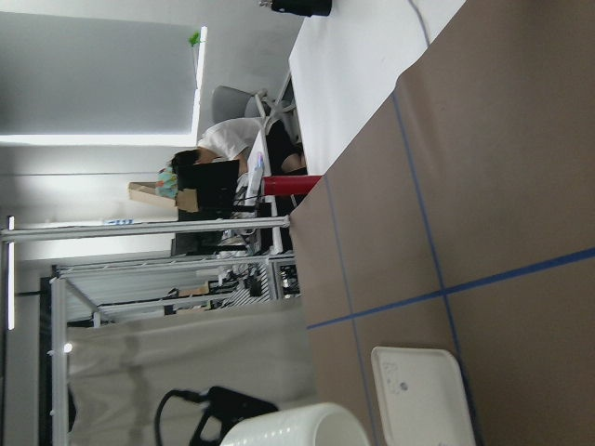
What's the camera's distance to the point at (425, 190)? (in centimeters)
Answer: That's 76.4 centimeters.
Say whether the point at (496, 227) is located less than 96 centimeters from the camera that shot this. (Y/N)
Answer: Y
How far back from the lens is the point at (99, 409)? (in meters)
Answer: 1.737 meters or so.
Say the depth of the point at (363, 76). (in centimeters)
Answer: The camera is 117.3 centimeters from the point at (363, 76).
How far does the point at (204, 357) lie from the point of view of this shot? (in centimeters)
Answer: The camera is 188.6 centimeters from the point at (204, 357).
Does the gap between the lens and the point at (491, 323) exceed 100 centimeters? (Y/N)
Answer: N
